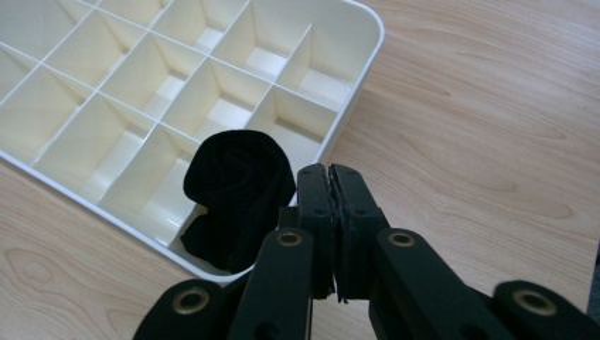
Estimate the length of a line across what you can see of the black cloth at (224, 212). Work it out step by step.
Actual span ≈ 8.3 cm
Edge pixels: (202, 258), (264, 133)
Span in pixels = √((264 - 202)² + (258 - 133)²) = 140 px
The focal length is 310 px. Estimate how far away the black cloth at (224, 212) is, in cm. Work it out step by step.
Distance = focal length · actual span / span in pixels = 310 · 8.3 / 140 = 18.4 cm
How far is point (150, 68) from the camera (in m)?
0.27
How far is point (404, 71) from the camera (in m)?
0.28
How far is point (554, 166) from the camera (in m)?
0.24
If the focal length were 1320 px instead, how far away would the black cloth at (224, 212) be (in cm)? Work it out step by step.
Distance = focal length · actual span / span in pixels = 1320 · 8.3 / 140 = 78.3 cm
